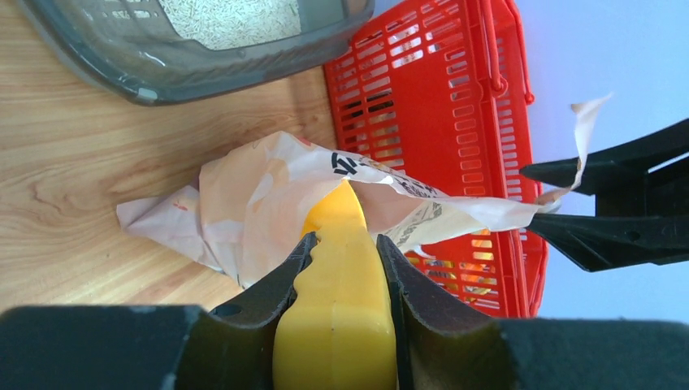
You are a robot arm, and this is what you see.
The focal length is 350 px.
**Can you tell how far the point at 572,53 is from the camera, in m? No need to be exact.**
The distance from the camera to the point at 572,53 is 0.59 m.

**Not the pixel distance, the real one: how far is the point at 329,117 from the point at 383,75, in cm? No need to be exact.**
The distance separating the point at 329,117 and the point at 383,75 is roughly 11 cm.

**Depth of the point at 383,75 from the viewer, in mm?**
The point at 383,75 lies at roughly 457 mm from the camera.

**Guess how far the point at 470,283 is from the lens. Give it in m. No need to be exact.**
The distance between the lens and the point at 470,283 is 0.44 m.

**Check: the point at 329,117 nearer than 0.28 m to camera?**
No.

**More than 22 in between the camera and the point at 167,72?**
No.

